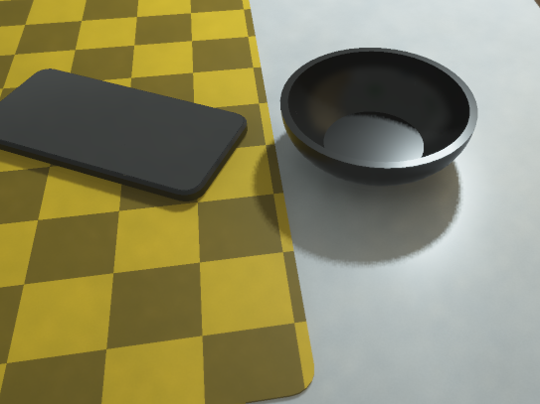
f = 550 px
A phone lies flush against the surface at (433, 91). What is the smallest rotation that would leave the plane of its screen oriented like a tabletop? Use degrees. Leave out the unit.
61
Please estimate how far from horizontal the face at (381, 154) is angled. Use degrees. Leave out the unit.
0
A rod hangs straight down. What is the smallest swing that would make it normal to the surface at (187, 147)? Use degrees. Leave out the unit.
0
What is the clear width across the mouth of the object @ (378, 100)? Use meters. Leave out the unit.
0.101
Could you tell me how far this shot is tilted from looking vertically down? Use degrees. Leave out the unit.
43
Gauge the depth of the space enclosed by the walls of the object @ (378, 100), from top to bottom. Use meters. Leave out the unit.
0.030
